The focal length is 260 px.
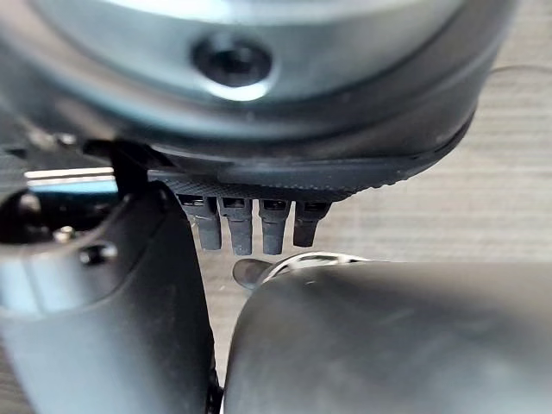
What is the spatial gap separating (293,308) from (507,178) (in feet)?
2.339

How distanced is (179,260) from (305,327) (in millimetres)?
44

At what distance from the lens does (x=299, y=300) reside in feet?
0.298

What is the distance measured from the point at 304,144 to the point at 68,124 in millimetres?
46

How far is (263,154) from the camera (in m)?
0.061

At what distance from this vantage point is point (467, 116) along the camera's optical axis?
0.069 m

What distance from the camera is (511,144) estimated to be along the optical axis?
57.9 centimetres

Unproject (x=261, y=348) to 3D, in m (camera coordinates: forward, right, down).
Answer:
(0.076, -0.004, 0.039)

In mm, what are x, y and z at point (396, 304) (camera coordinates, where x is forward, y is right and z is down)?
(72, 33, 24)

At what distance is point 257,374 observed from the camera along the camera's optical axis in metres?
0.070

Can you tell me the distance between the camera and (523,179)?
1.871ft

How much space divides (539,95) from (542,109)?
0.033 m

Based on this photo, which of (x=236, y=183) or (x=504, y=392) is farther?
(x=236, y=183)

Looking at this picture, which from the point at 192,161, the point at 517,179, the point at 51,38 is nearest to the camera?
the point at 51,38

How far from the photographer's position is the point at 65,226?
48mm

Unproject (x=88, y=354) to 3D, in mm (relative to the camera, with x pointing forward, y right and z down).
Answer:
(46, -33, 25)

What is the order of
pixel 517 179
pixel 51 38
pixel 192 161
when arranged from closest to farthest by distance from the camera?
pixel 51 38
pixel 192 161
pixel 517 179

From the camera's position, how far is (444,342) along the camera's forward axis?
6.7cm

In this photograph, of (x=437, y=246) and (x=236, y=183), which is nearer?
(x=236, y=183)

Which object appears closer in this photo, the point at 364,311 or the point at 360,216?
the point at 364,311

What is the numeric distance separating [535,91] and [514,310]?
0.792 metres

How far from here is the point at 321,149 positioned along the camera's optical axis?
0.200ft

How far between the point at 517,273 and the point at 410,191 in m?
0.563
